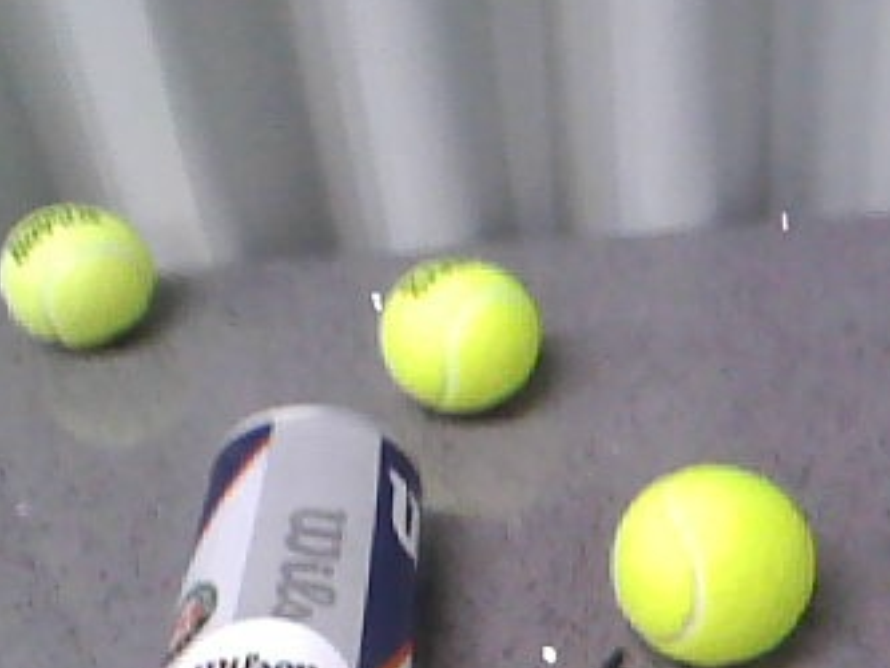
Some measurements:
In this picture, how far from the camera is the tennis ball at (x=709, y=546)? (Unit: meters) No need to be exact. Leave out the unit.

0.41

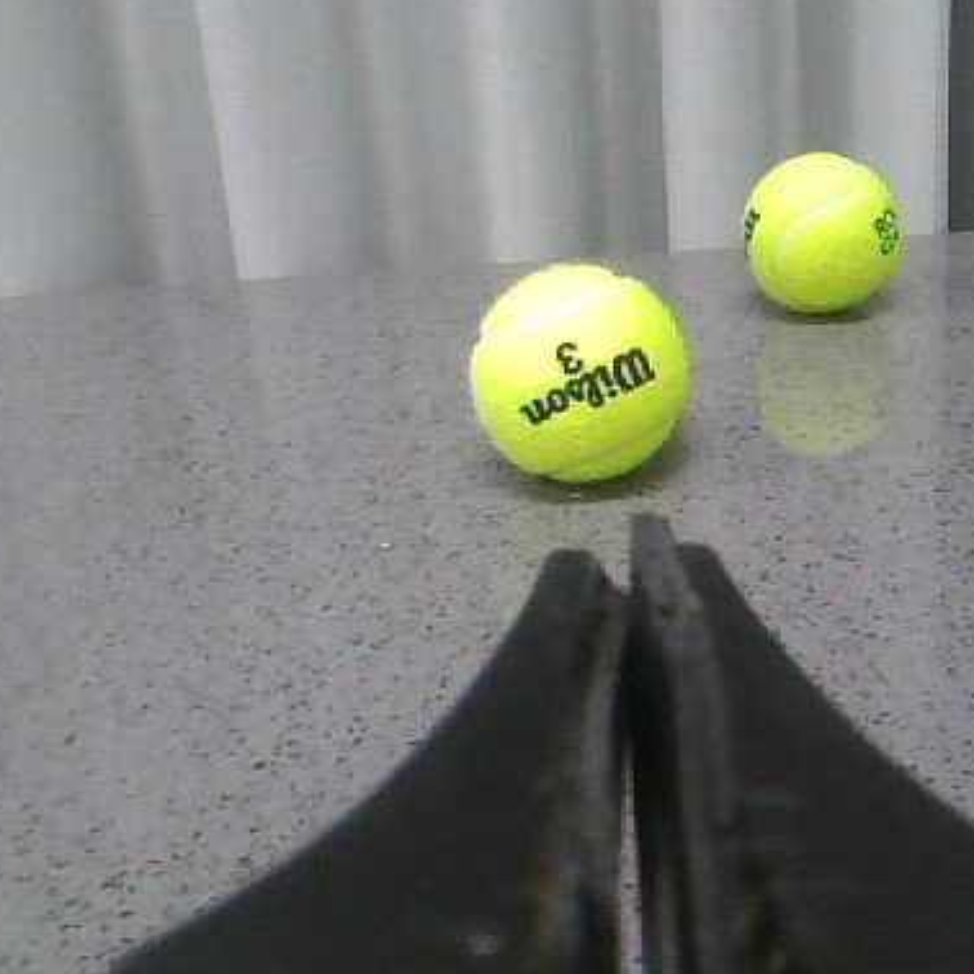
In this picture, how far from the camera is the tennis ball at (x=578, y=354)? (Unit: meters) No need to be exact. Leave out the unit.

0.36

